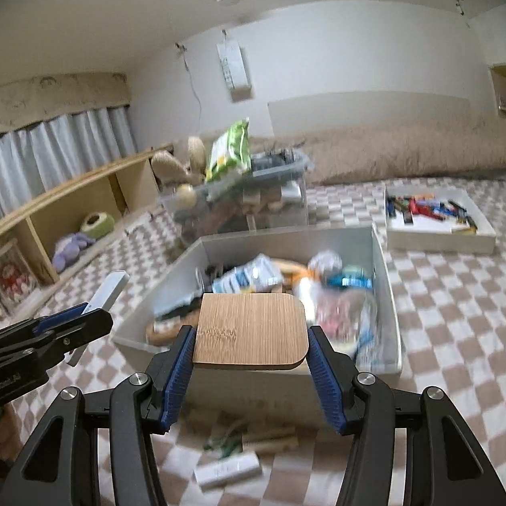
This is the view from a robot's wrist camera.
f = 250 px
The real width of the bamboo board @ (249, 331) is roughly 5.3 cm.
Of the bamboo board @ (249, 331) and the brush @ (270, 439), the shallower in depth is the bamboo board.
